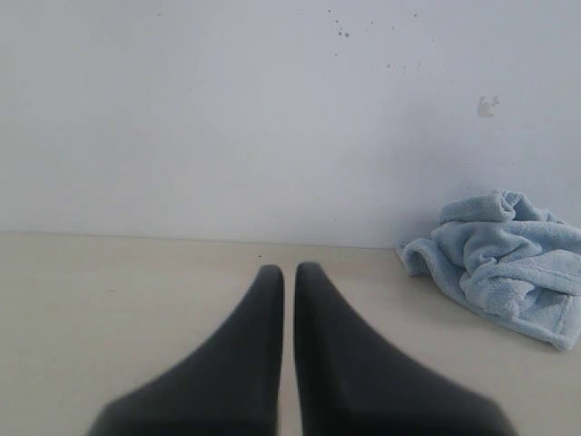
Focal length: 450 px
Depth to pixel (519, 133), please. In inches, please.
26.3in

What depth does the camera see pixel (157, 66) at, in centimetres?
61.7cm

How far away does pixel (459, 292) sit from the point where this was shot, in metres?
0.567m

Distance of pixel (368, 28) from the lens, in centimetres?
60.7cm

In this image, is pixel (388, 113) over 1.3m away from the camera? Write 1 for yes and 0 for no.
0

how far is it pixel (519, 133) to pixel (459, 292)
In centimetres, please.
26.9cm

